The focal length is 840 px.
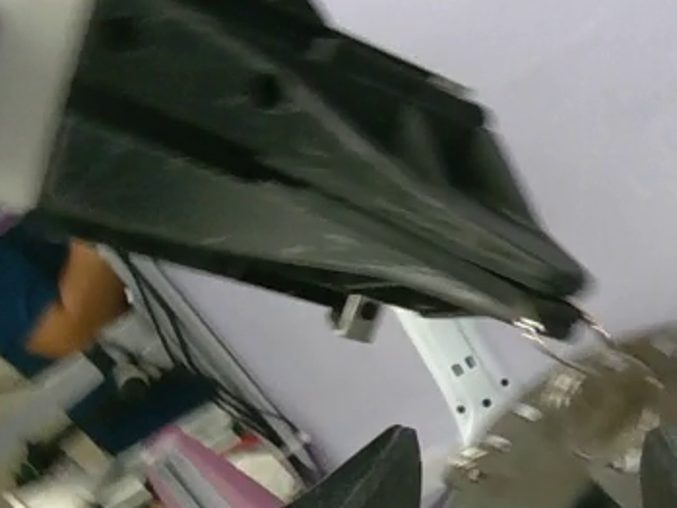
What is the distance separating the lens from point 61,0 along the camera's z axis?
0.209m

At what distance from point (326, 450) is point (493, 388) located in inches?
15.93

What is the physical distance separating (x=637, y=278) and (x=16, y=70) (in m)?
0.732

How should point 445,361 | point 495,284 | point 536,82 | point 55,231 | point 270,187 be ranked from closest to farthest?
point 495,284
point 270,187
point 55,231
point 445,361
point 536,82

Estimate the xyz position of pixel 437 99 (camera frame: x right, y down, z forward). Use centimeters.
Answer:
(2.7, -4.1, 22.8)

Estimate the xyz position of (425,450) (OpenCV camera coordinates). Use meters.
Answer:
(0.095, 0.216, 0.913)

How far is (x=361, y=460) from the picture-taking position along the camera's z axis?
0.123 m

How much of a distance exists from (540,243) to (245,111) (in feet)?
0.234

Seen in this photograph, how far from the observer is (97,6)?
200 mm

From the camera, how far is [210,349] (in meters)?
0.867

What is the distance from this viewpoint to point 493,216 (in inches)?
7.13

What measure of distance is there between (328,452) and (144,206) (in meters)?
0.744

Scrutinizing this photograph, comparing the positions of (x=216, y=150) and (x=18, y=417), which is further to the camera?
(x=18, y=417)

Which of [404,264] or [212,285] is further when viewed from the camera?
[212,285]

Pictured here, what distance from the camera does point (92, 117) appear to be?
0.679 ft

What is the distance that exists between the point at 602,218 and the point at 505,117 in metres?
0.142

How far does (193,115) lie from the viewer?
0.655ft

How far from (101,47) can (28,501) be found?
138.3 cm

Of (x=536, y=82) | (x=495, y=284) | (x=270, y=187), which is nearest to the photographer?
(x=495, y=284)

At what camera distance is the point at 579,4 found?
2.503 ft

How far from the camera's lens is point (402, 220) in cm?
18.2

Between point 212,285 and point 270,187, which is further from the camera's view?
point 212,285

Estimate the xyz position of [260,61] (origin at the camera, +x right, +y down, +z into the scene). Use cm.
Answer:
(-1.5, -4.1, 19.6)
